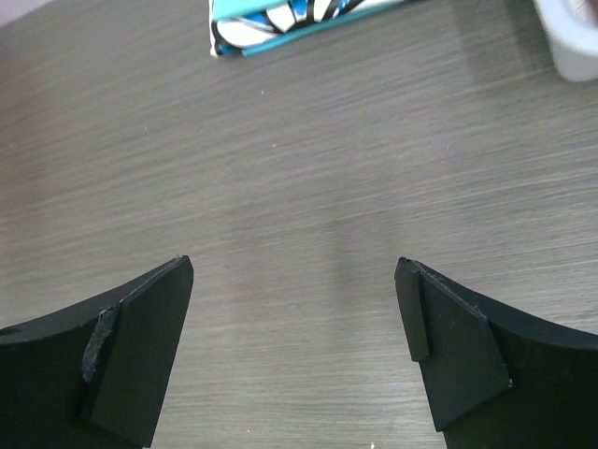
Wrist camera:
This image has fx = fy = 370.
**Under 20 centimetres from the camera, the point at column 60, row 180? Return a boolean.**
false

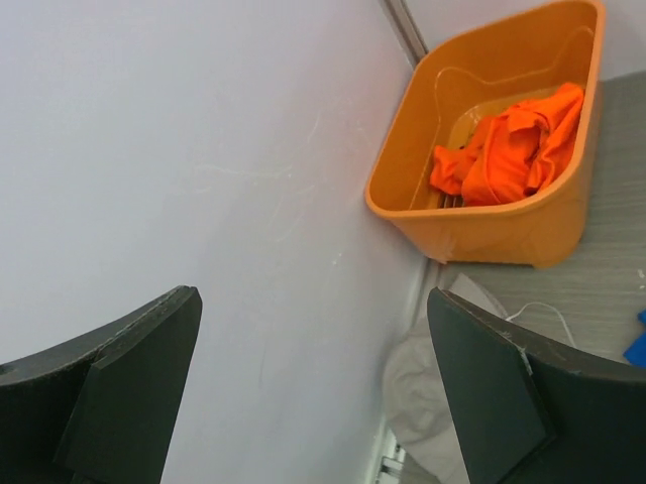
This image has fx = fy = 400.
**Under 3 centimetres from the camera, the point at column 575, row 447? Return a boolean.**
false

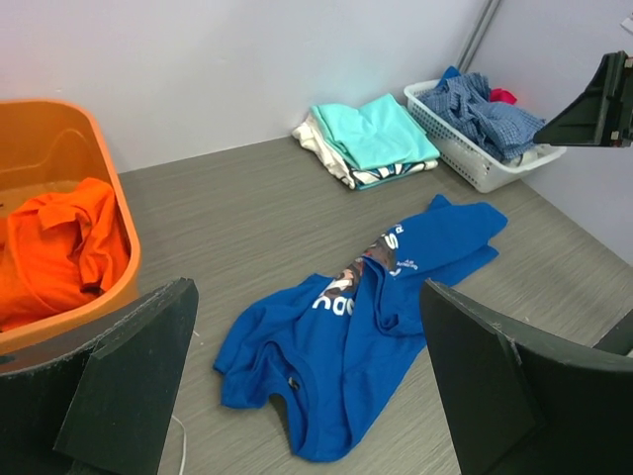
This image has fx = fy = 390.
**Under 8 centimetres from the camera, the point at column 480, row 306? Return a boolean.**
false

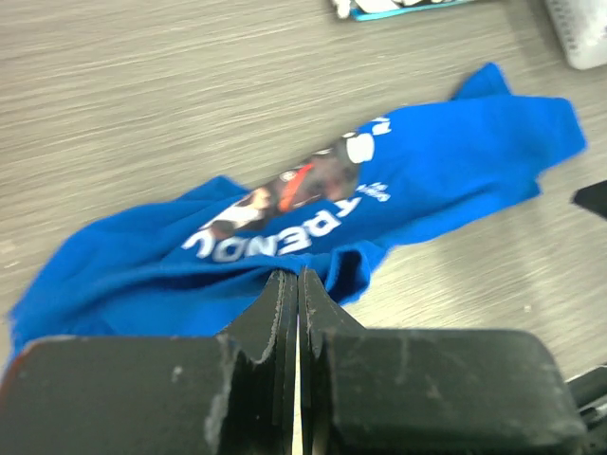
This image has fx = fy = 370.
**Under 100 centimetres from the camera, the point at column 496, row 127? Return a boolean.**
true

